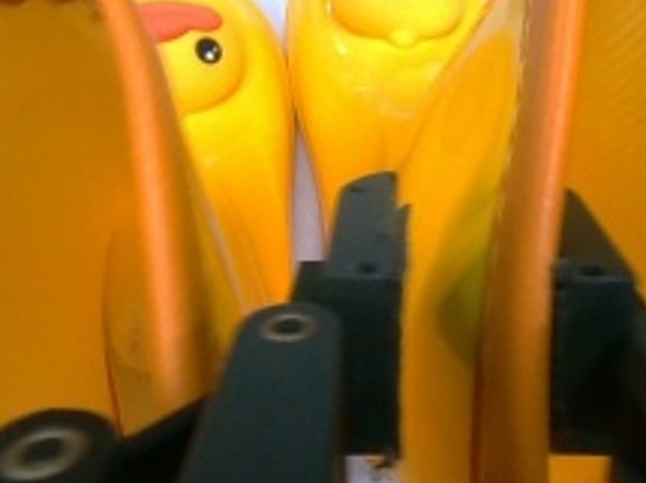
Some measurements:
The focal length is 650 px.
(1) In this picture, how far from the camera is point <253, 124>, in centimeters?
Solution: About 22.5 centimeters.
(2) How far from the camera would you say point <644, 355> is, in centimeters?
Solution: It's roughly 6.9 centimeters from the lens.
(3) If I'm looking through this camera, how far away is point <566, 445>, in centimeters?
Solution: Somewhere near 8.3 centimeters.
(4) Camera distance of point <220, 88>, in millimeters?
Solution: About 218 millimeters.
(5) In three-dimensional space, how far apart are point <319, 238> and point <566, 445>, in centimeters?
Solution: Estimated: 18.2 centimeters.
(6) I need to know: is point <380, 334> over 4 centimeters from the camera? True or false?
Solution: true
